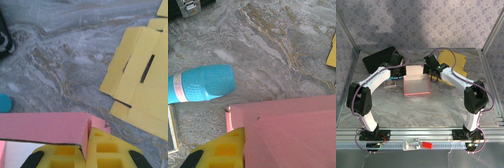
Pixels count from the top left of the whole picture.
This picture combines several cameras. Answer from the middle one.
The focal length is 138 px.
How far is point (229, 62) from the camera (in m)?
0.210
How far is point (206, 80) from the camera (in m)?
0.158
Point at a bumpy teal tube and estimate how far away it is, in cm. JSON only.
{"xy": [182, 89], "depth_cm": 15.6}
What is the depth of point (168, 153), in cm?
16.9
